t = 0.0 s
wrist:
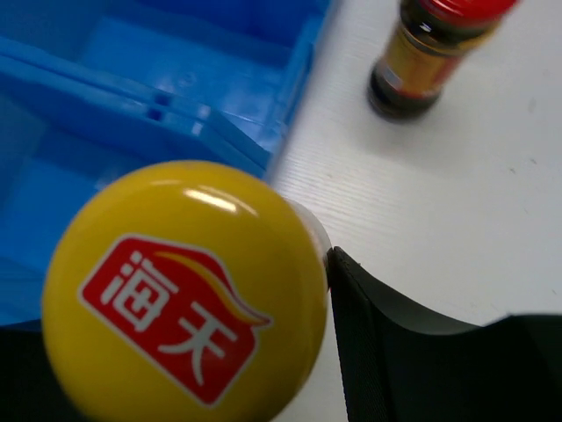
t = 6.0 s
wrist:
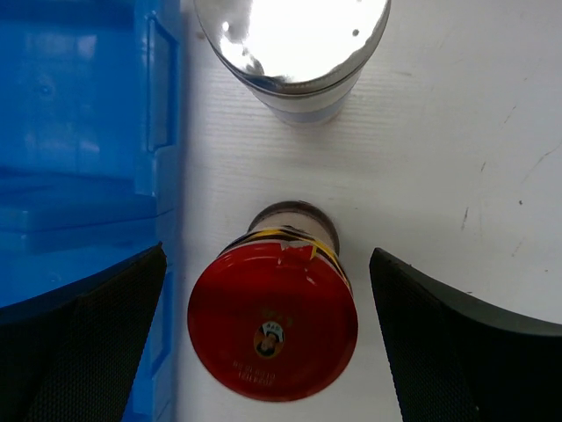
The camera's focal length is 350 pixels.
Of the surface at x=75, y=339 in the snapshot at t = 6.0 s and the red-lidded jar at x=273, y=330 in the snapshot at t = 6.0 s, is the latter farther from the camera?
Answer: yes
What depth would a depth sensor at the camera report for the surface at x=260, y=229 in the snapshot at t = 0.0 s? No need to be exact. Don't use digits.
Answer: six centimetres
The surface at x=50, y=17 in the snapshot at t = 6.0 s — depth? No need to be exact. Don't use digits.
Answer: twenty-five centimetres
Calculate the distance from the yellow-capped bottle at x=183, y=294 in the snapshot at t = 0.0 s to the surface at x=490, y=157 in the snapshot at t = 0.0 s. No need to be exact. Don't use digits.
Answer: thirty-four centimetres
